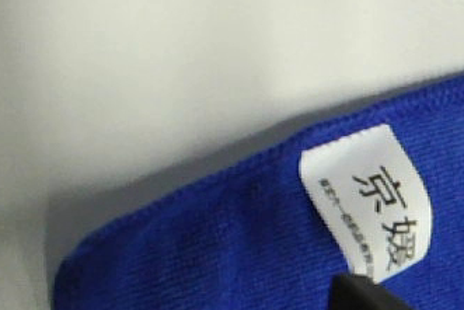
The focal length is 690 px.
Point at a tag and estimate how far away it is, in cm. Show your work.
Pixel: (370, 199)
Edges: (338, 139), (409, 265)
Apparent size = √((409 − 338)² + (265 − 139)²) = 145 px
Physical size ≈ 3.2 cm
Distance = focal length × physical size / apparent size = 690 × 3.2 / 145 = 15.2 cm
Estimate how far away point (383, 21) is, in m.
0.157
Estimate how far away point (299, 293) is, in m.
0.155
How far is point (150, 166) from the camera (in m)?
0.137
